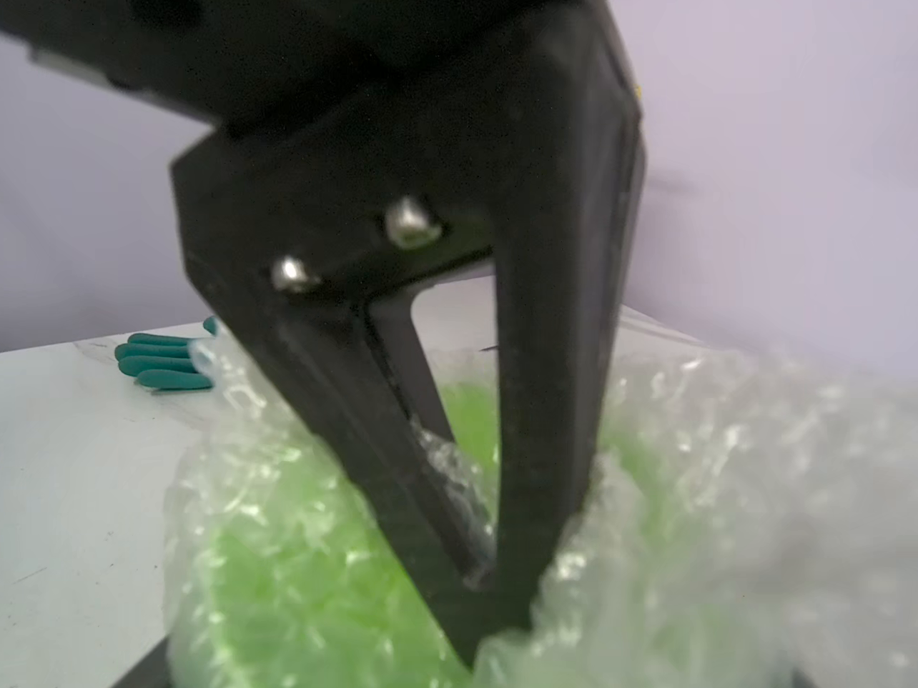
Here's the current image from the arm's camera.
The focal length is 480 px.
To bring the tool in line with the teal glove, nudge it left.
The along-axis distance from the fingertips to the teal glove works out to 305 mm.
